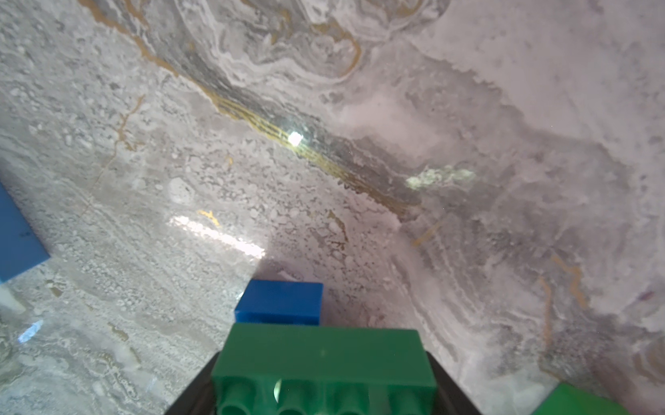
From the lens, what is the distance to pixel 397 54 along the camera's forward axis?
3.40 inches

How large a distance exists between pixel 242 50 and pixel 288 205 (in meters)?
0.051

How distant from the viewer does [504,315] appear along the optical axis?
116mm

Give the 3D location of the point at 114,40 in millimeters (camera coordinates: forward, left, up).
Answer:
(87, 73, 52)

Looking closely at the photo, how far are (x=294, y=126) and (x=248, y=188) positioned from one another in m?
0.028

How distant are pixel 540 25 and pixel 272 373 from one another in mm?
120

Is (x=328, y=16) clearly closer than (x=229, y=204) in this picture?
Yes

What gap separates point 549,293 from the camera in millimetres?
112

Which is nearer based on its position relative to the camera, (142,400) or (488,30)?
(488,30)

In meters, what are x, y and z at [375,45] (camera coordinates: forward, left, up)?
(0.086, -0.013, 0.047)

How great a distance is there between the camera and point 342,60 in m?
0.087

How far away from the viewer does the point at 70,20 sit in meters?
0.085

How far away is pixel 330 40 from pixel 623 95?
9.2cm

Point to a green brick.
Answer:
[323,353]

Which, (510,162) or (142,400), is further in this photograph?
(142,400)

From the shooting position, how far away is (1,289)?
12.1 cm

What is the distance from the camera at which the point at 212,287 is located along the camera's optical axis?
0.117 metres

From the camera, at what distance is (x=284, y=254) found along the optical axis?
0.362 ft
